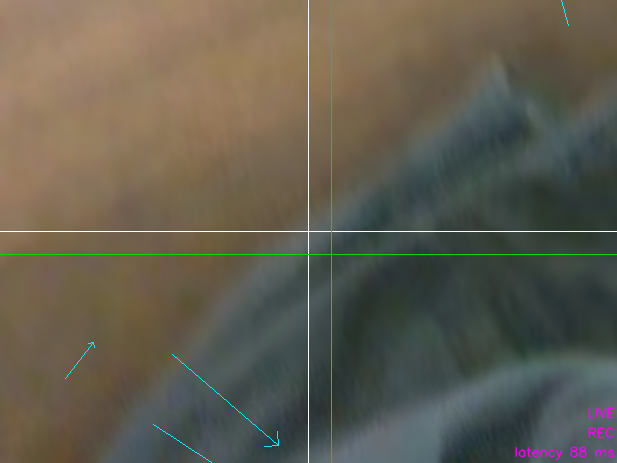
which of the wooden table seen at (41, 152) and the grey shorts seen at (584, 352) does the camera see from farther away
wooden table
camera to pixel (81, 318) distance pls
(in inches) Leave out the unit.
11.8
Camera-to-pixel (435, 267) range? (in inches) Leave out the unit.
10.5
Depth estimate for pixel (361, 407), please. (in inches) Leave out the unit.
10.3
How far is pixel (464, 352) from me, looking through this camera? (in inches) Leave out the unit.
10.1
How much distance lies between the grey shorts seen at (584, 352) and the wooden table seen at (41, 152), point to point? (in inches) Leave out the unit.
7.2
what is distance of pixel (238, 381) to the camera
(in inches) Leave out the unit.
11.0
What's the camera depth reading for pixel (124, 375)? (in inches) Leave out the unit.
11.5
